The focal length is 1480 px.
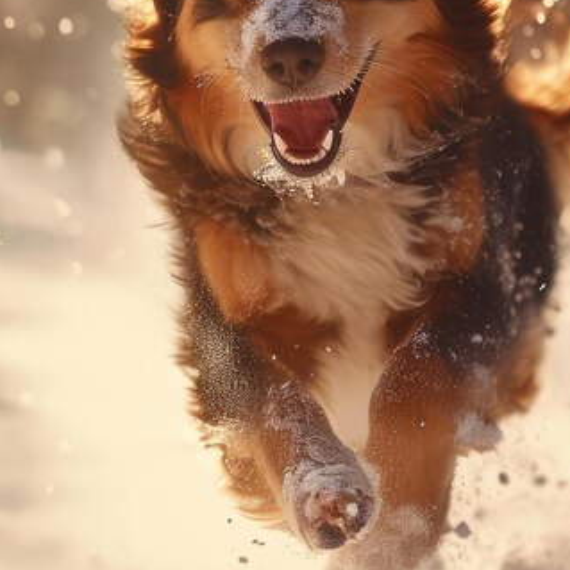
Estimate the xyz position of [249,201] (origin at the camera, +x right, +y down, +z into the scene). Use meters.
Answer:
(-0.09, -0.20, 3.58)

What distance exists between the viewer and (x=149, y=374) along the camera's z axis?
605 cm

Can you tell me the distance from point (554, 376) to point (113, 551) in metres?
1.59

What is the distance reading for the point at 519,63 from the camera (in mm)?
4395

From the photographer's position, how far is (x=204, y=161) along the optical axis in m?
3.61

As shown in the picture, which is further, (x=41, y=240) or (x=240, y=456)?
(x=41, y=240)

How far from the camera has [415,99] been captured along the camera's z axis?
3587 millimetres

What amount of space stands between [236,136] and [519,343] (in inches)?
38.6

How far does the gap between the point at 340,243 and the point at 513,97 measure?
2.73 ft

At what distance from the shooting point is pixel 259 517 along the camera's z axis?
3.80 metres

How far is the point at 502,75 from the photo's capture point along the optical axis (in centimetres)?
380

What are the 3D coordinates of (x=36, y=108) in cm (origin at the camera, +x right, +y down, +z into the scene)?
(-236, -169, 1411)

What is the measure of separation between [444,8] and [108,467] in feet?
8.14

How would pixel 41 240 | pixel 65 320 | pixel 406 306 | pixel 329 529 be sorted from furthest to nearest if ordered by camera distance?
pixel 41 240
pixel 65 320
pixel 406 306
pixel 329 529

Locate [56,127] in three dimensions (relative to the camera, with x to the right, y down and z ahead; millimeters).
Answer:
(-2094, -1442, 13580)

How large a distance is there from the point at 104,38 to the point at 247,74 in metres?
10.4

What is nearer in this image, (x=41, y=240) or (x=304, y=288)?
(x=304, y=288)

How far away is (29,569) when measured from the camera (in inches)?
181

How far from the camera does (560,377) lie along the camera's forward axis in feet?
17.0

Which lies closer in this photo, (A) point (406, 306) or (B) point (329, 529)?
(B) point (329, 529)

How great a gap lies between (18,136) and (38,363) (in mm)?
7602

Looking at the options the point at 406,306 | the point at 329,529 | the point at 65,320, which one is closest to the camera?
the point at 329,529

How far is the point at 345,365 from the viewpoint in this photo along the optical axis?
3.75m
